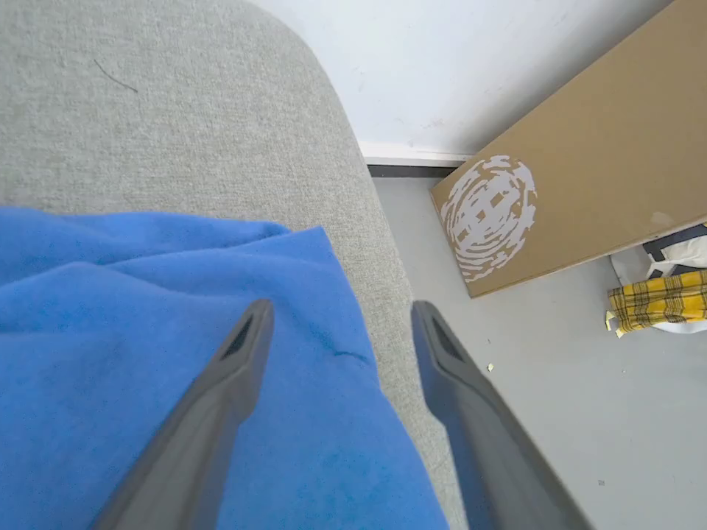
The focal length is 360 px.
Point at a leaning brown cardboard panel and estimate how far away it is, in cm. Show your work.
Location: (624, 147)
Opposite edges: (606, 53), (671, 232)
Span in pixels = √((671 - 606)² + (232 - 53)²) = 190 px
Actual span ≈ 24.7 cm
Distance = focal length × actual span / span in pixels = 360 × 24.7 / 190 = 46.8 cm
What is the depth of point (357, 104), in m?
0.485
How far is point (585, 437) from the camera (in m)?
0.776
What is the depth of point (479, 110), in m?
0.579
